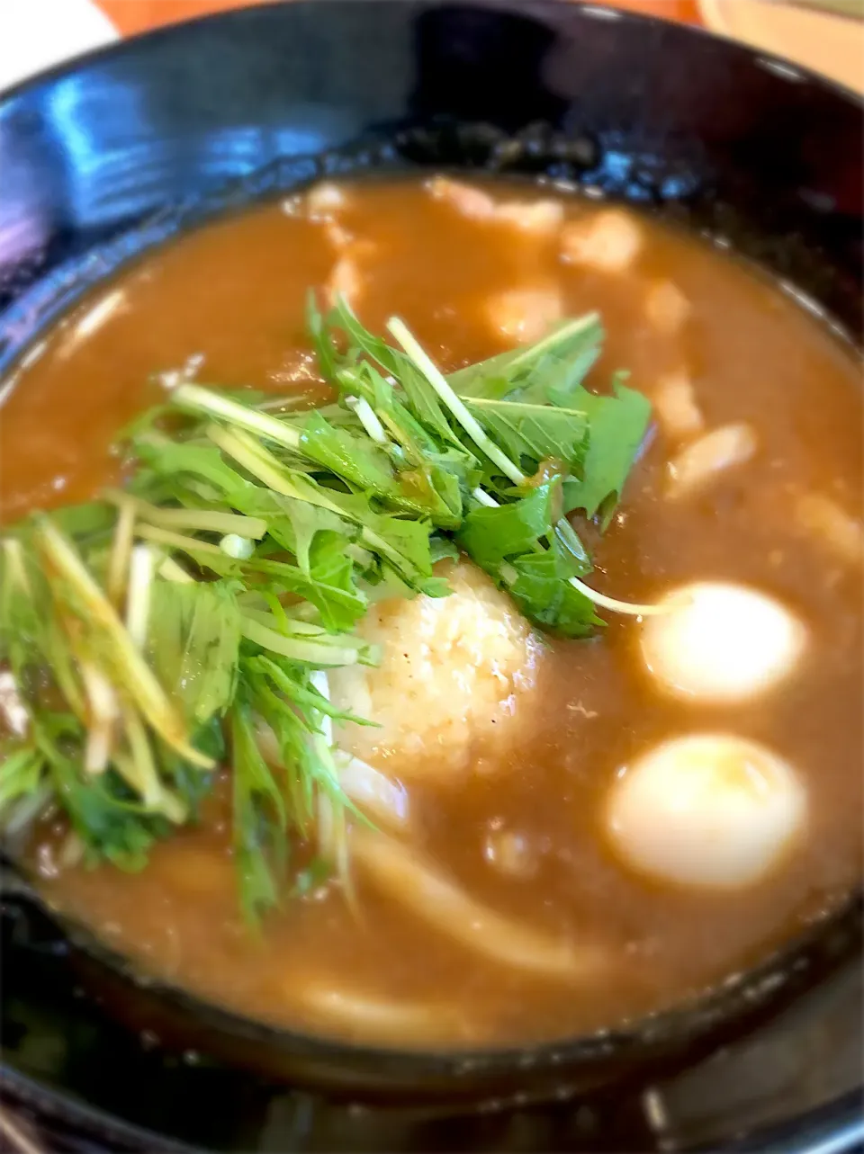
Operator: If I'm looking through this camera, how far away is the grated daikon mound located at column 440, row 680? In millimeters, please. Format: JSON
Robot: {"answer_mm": 248}
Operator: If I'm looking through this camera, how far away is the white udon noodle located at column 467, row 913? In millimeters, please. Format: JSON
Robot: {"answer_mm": 236}
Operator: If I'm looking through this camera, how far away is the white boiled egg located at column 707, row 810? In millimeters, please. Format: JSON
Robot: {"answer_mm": 238}
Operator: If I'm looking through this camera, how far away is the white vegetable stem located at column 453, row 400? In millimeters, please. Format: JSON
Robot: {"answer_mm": 264}
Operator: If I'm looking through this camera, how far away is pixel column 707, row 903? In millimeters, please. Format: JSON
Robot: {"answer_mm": 238}
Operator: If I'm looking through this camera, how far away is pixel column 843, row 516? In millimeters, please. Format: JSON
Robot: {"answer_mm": 279}
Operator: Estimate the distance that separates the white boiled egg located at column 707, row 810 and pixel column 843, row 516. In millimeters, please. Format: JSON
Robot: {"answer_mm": 68}
